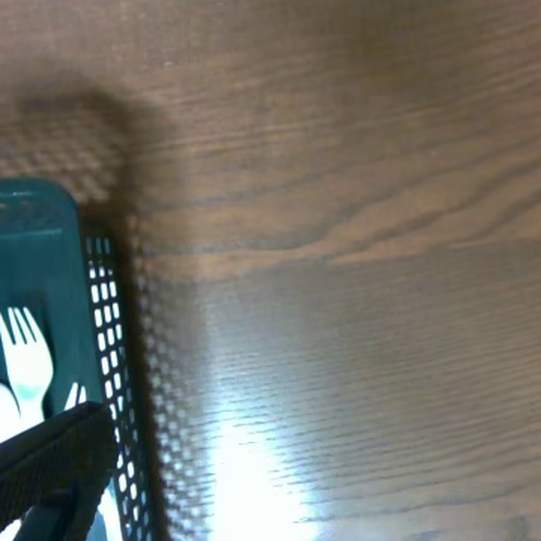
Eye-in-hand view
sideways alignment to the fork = 181 mm to the left
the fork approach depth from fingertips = 167 mm
